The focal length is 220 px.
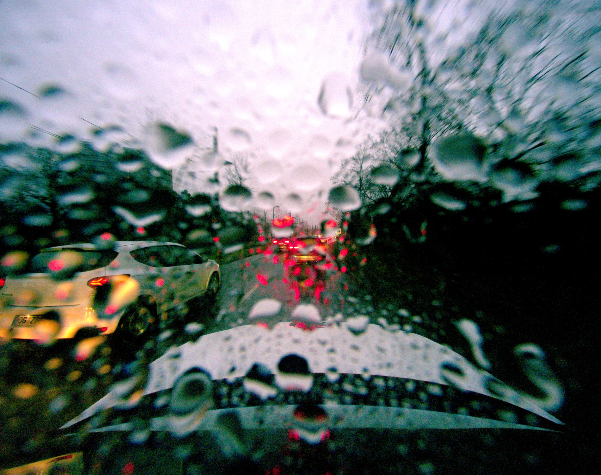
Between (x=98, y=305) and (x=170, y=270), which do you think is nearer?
(x=98, y=305)

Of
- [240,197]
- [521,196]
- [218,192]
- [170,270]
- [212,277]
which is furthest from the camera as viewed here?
[240,197]

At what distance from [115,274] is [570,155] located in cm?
1355

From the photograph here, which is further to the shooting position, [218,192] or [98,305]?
[218,192]

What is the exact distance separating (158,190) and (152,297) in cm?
781

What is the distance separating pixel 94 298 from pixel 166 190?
332 inches

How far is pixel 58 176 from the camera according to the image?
2090 centimetres

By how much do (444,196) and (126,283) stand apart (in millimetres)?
16897

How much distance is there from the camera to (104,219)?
117 ft

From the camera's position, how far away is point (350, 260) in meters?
12.6

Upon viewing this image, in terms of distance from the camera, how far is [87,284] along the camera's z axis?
269 cm

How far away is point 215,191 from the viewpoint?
47.1 feet

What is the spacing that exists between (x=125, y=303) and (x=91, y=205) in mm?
30448

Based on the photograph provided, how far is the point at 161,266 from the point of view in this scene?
393 centimetres

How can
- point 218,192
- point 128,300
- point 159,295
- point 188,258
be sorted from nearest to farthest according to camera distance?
1. point 128,300
2. point 159,295
3. point 188,258
4. point 218,192

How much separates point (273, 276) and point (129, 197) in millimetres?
17709

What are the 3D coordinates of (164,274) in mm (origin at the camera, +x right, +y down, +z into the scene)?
(-2481, 675, 3966)

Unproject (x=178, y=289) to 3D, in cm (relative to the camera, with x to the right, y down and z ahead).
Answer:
(-247, 102, 439)

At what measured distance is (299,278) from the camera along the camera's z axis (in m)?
9.96

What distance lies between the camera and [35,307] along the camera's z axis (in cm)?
237

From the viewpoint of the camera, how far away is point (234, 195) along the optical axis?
19.7 metres

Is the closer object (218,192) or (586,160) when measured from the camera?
(586,160)

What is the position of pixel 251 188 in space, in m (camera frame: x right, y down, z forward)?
(-4.88, -4.33, 20.71)
